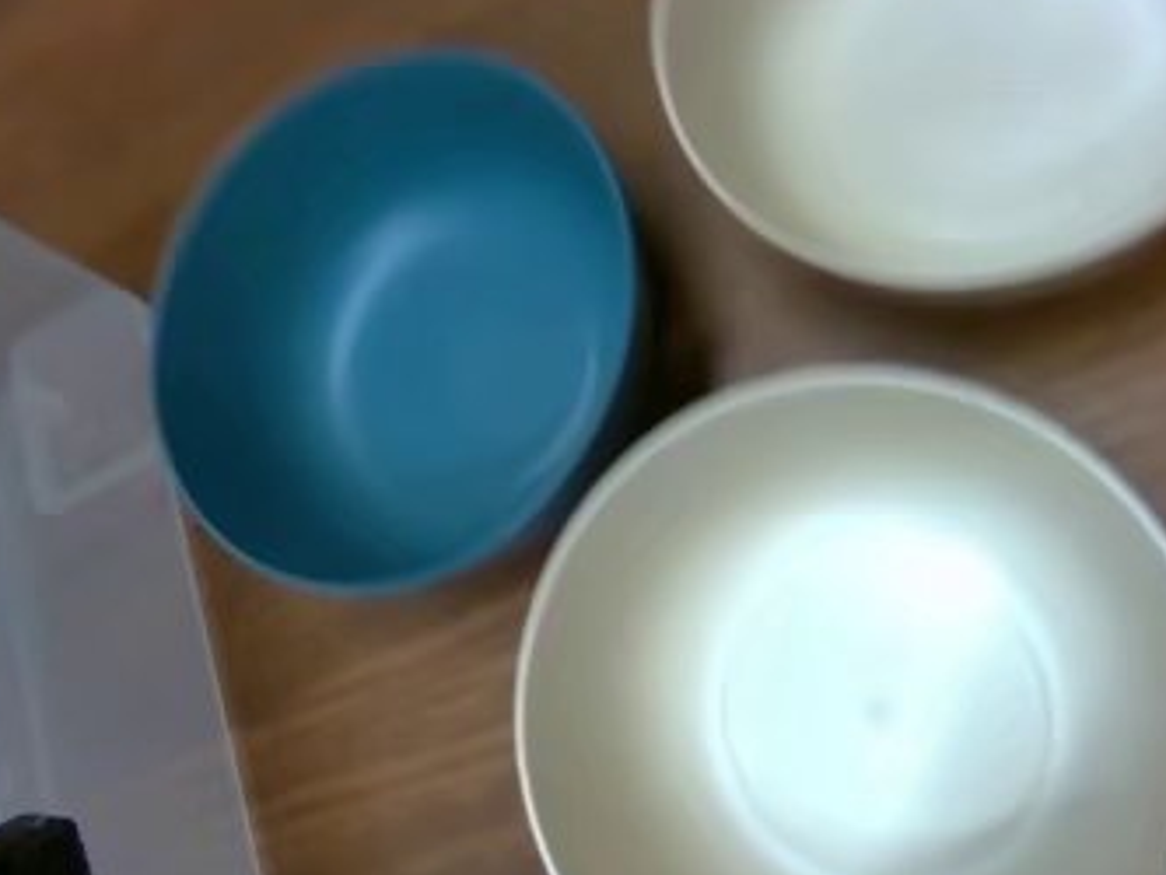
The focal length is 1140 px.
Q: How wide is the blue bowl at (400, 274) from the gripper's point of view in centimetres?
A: about 15.6 cm
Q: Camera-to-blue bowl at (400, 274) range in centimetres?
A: about 40.7 cm
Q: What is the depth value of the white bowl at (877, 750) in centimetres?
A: about 32.4 cm
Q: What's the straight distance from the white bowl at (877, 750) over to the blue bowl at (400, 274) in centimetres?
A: about 22.9 cm
